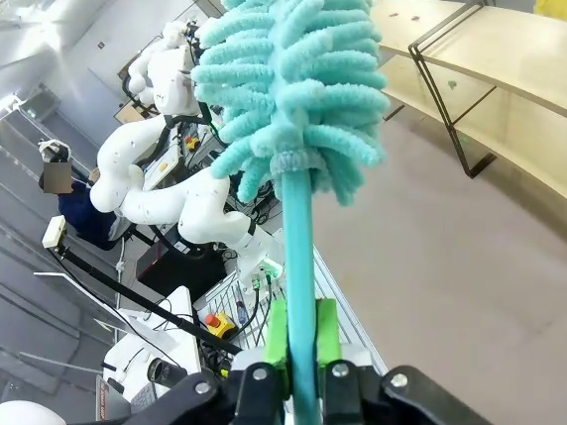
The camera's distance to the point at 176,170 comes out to 265 cm.
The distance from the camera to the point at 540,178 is 47 cm.
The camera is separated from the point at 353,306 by 77 cm.
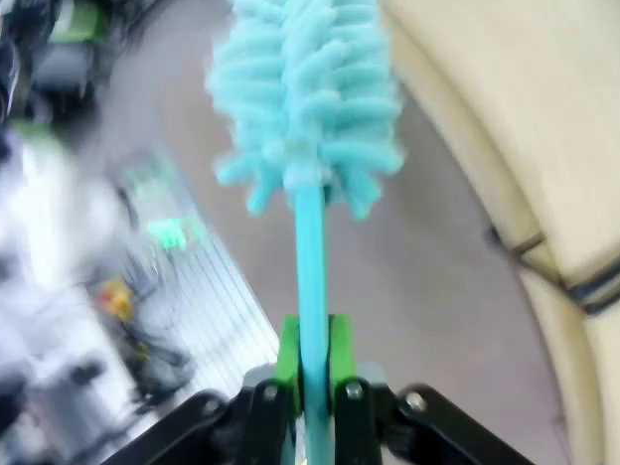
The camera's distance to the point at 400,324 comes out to 58 cm.
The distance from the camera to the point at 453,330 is 55 cm.
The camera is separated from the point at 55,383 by 87 cm.
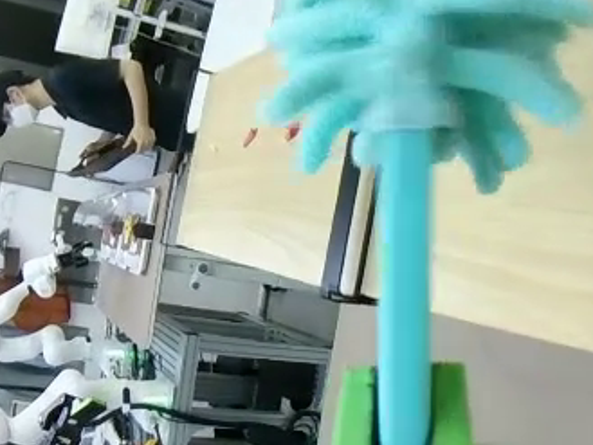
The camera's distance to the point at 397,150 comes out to 12 cm.
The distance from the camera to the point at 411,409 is 12 cm.
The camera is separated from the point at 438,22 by 12 cm.
